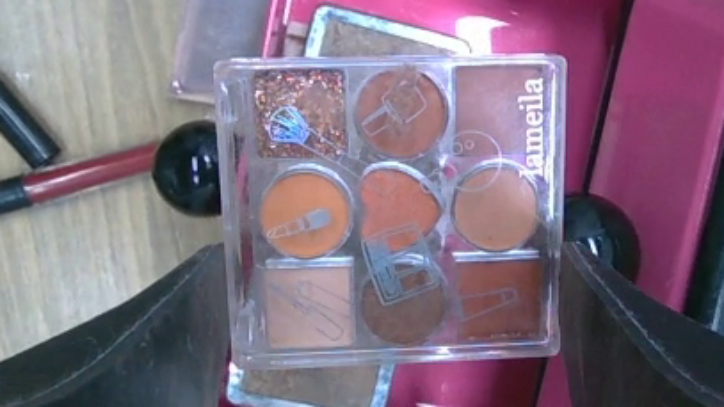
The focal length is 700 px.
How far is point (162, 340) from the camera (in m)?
0.10
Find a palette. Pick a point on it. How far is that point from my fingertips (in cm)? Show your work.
Where the fingertips would meet: at (396, 261), depth ≈ 14.9 cm
Palette: at (394, 208), depth ≈ 14.6 cm
Ahead = object depth − fingertip depth = 14.6 − 14.9 = -0.3 cm
Right of the fingertips ≈ 0.0 cm
Down from the fingertips ≈ -1.1 cm
Straight-line distance = √(ahead² + right² + down²) = √((-0.3)² + 0.0² + (-1.1)²) = 1.1 cm
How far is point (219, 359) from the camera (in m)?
0.13
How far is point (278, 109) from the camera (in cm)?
14.2
